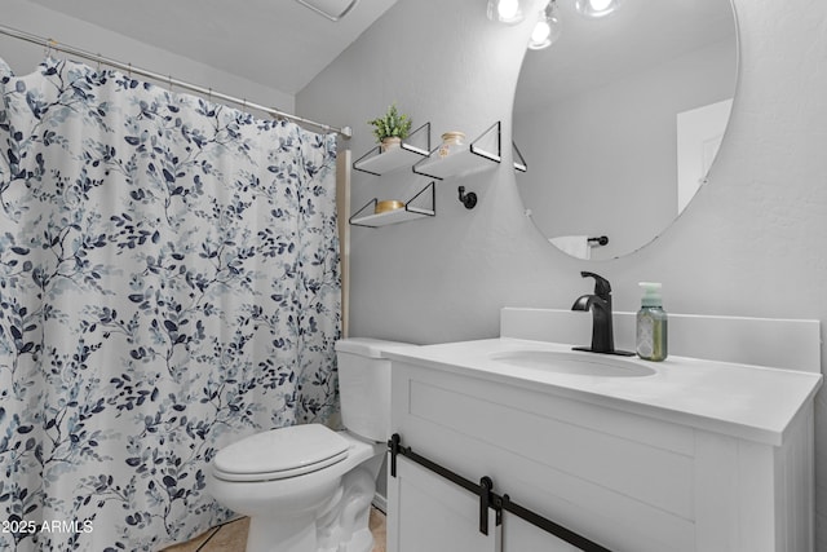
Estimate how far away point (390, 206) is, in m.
1.692
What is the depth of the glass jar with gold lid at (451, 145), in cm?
142.3
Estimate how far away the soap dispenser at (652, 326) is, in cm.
88.3
